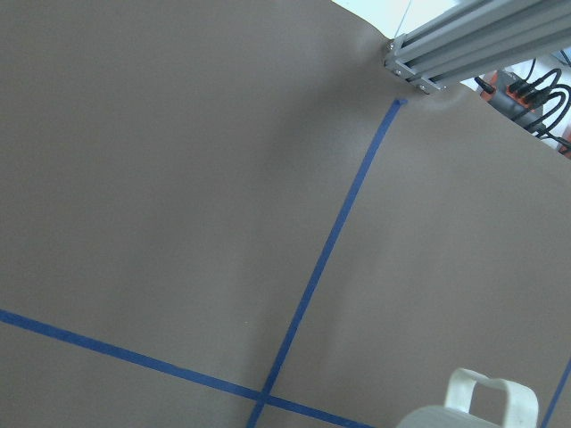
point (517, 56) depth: 33 cm.
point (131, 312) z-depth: 39 cm.
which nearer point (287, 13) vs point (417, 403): Point (287, 13).
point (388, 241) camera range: 46 cm.
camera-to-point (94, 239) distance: 37 cm.
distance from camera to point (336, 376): 46 cm.
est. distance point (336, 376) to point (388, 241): 16 cm.
